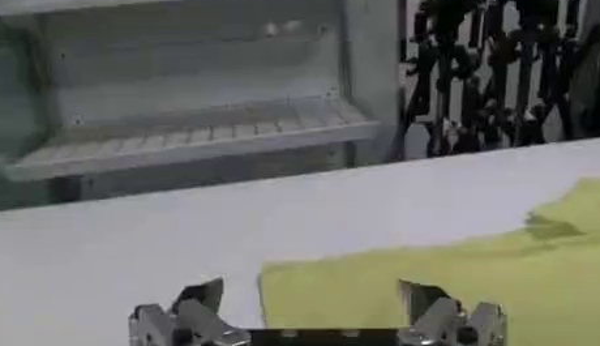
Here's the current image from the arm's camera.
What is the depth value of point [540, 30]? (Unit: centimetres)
125

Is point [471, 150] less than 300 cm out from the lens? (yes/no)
yes

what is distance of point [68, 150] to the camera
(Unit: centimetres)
107

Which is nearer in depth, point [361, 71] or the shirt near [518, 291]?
shirt near [518, 291]

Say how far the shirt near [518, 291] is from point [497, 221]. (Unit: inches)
5

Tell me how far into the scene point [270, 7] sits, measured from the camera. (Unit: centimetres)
129

